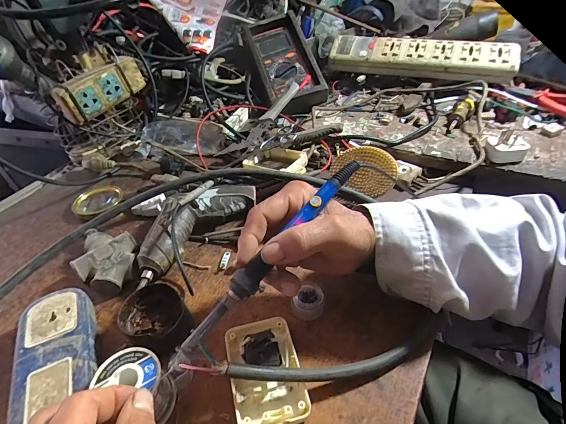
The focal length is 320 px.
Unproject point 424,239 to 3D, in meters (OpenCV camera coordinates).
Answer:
(0.127, 0.025, 0.285)

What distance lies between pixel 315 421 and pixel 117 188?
408 millimetres

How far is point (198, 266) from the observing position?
0.382m

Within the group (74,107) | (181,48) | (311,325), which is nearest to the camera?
(311,325)

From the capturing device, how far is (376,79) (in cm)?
65.2

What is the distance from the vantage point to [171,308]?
32.6 cm

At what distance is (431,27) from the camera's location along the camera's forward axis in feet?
2.496

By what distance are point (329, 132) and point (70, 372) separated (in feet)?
1.428

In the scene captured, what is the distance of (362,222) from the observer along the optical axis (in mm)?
276

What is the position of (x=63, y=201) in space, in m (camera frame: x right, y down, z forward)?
(-0.335, -0.016, 0.488)

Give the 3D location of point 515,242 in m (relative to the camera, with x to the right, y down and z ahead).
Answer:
(0.228, 0.030, 0.312)

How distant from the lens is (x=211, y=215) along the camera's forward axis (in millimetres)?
412

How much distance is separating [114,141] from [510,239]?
617 millimetres

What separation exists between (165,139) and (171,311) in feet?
1.144

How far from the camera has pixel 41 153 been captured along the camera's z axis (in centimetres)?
81.8

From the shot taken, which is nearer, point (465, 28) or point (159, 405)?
point (159, 405)

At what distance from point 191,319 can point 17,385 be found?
0.474ft

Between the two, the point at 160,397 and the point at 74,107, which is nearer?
the point at 160,397

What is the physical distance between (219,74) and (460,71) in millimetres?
460

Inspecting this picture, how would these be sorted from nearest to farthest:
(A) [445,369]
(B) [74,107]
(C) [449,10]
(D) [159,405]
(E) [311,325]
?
(D) [159,405] → (E) [311,325] → (B) [74,107] → (A) [445,369] → (C) [449,10]

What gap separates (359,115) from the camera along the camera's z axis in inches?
23.46

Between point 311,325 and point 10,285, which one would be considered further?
point 10,285

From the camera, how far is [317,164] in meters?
0.527
